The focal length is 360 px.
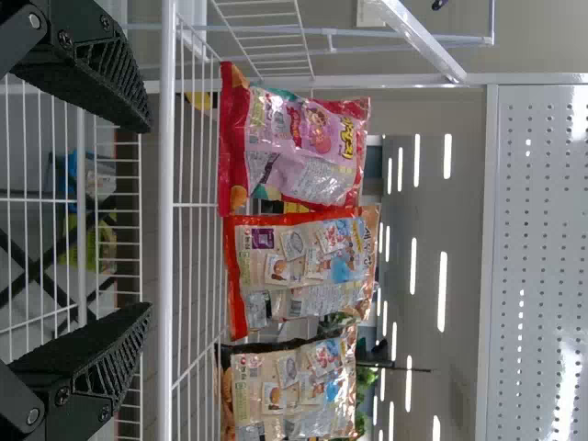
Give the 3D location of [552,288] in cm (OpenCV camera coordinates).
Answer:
(36.1, 10.0, 49.7)

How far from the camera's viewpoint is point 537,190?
1.618 ft

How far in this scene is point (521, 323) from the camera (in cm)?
50.4

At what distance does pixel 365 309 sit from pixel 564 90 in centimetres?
40.6

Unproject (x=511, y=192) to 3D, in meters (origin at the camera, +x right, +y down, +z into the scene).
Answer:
(0.303, -0.034, 0.497)

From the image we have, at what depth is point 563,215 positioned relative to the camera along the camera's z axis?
0.490 metres

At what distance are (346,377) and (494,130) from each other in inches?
15.76

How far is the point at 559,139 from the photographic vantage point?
0.489m

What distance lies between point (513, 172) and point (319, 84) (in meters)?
0.299

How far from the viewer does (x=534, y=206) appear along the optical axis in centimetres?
49.4

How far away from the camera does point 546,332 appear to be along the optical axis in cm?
50.1

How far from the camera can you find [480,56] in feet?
4.647

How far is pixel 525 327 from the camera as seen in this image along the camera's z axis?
0.504m

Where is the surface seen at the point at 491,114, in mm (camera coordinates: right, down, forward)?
(274, -142, 497)

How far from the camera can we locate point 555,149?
48.9 cm
